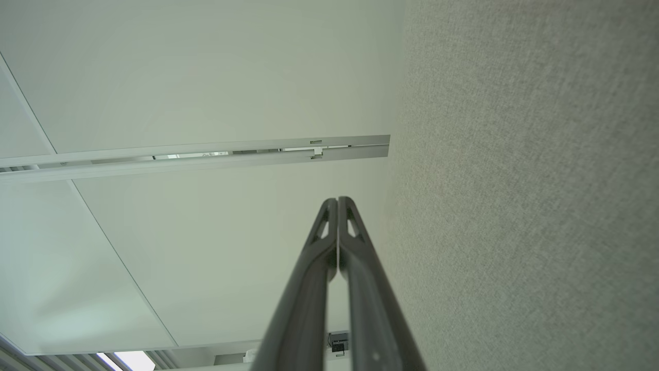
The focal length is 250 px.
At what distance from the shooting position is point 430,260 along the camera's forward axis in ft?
0.91

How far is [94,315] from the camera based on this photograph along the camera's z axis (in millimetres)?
1087

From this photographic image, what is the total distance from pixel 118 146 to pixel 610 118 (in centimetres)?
98.2

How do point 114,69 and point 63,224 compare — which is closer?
point 114,69

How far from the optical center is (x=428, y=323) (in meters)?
0.29

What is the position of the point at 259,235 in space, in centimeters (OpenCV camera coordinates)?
(-25.1, 18.7, 92.2)

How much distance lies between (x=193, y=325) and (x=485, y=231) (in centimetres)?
139.6

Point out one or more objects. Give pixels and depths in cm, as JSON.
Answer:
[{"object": "tabletop", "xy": [525, 181], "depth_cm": 15.2}, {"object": "rail", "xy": [206, 155], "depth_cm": 76.0}]

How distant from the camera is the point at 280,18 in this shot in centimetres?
59.3

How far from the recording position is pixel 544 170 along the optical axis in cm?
13.8

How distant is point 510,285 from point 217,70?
28.57 inches

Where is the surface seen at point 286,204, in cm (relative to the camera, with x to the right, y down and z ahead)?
(-14.4, 6.8, 86.2)

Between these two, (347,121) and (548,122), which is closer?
(548,122)

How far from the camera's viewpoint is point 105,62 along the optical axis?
2.039 ft

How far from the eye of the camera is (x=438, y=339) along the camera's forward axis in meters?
0.26

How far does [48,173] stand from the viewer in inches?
28.56

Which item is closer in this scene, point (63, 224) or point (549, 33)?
point (549, 33)

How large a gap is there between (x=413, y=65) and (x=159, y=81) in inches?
25.85
